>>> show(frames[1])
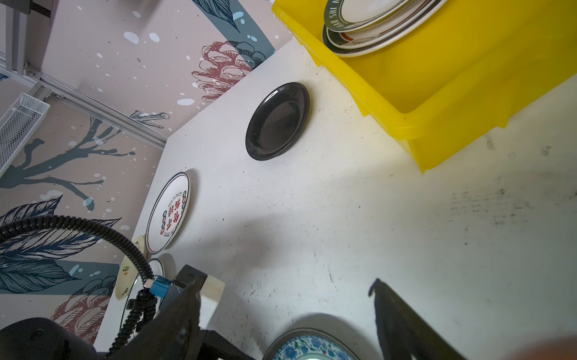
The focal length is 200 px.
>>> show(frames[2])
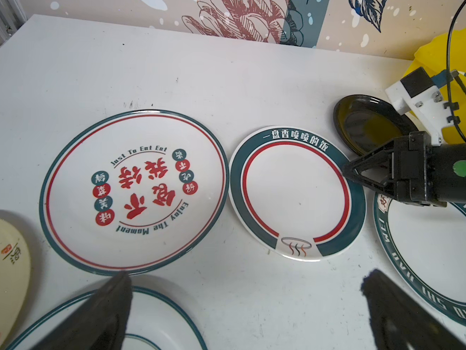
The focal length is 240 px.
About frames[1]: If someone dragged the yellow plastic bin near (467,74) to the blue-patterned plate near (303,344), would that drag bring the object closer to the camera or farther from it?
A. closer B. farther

B.

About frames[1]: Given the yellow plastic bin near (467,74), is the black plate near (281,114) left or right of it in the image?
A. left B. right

A.

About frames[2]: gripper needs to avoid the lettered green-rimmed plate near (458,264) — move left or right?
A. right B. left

B.

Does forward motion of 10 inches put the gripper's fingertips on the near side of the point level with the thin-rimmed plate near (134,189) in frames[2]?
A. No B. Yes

A.

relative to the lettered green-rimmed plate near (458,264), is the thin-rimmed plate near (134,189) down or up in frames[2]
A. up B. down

A.

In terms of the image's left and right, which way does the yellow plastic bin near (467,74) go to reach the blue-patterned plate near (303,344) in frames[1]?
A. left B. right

A.

